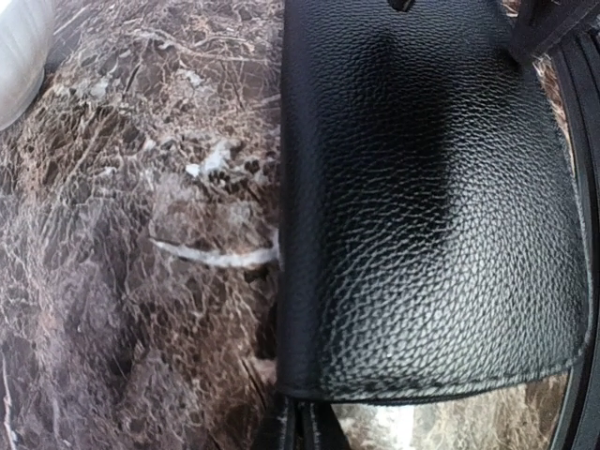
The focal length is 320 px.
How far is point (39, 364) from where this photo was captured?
9.6 cm

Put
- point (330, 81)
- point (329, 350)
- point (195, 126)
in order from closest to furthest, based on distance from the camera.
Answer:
point (329, 350) → point (330, 81) → point (195, 126)

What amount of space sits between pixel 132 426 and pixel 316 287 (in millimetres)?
86

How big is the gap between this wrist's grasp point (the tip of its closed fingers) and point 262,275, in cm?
4.2

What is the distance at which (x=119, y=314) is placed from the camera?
0.337ft

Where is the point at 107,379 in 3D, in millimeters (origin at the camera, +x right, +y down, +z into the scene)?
(-68, 56, 96)

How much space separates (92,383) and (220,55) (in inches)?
5.93

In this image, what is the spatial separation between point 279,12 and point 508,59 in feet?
0.371

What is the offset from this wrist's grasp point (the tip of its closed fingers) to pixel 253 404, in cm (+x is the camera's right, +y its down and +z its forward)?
(-1.5, 0.5, 0.3)

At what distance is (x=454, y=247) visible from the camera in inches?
3.16

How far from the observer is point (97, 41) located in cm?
14.2

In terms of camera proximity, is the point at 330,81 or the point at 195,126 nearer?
the point at 330,81

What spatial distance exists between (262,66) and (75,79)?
104 millimetres

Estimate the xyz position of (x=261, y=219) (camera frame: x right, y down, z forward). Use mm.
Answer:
(-11, -2, 112)

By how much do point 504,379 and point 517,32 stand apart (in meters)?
0.122

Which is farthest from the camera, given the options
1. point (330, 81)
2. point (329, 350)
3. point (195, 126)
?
point (195, 126)

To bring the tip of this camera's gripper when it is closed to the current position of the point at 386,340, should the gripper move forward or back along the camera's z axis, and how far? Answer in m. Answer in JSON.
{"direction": "back", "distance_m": 0.017}

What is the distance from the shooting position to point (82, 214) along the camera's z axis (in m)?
0.113

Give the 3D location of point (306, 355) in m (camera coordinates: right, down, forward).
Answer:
(0.004, 0.032, 0.076)

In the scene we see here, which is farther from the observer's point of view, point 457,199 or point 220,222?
point 220,222

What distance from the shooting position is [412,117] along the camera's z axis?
3.55 inches

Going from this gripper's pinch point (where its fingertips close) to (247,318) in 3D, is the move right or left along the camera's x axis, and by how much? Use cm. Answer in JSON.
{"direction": "left", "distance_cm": 1.7}

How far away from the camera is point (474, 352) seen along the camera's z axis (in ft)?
0.240

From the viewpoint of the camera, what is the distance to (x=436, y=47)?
9.8 cm

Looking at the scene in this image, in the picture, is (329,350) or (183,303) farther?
(183,303)

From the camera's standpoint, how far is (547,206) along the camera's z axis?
0.082 m

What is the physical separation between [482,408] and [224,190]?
12.8cm
